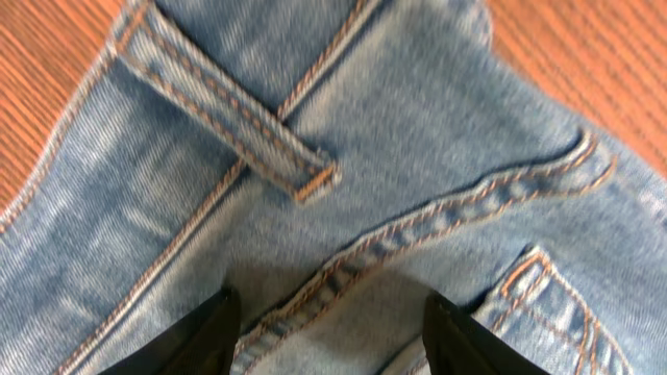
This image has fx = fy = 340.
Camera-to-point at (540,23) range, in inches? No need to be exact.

6in

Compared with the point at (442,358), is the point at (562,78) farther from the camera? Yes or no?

yes

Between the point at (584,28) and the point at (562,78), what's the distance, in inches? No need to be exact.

1in

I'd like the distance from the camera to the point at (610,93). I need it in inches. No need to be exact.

6in

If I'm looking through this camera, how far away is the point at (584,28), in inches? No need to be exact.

6in

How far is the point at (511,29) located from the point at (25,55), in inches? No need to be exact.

8in

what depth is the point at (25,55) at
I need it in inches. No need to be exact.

6in

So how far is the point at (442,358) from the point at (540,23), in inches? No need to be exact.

6in

